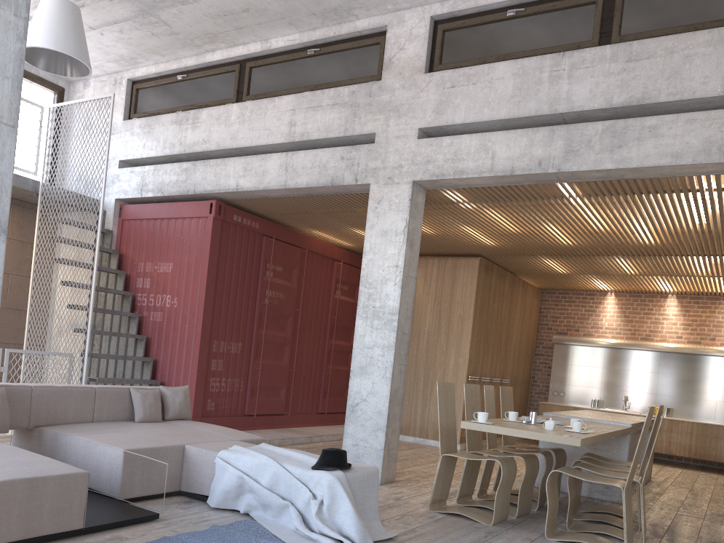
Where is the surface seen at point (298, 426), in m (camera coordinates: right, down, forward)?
(-1.04, 2.51, 10.20)

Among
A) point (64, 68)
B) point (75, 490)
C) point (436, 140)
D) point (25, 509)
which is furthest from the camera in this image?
point (436, 140)

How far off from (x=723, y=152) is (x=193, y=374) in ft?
20.9

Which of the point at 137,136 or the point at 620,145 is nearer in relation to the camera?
the point at 620,145

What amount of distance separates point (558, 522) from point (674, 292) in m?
8.19

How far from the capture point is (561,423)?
6128 millimetres

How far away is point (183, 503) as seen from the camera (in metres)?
4.93

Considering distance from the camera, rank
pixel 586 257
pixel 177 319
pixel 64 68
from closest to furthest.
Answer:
pixel 64 68, pixel 177 319, pixel 586 257

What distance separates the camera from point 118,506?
4.47m

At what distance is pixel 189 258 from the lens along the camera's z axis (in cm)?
872

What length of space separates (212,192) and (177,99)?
167 cm

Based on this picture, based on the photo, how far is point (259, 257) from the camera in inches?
370

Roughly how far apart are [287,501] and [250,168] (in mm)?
4798

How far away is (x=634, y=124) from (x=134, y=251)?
21.9ft

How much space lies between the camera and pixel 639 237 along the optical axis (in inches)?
330

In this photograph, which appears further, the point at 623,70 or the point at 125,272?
the point at 125,272

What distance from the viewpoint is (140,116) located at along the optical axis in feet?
31.5

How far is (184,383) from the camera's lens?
8.40m

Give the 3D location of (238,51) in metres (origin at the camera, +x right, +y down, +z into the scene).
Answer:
(-1.58, -2.77, 8.66)

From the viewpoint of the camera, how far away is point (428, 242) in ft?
33.5

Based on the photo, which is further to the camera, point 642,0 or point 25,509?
point 642,0

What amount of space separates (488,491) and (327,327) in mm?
4789

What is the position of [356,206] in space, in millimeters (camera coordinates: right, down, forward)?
(-75, -816, 8382)
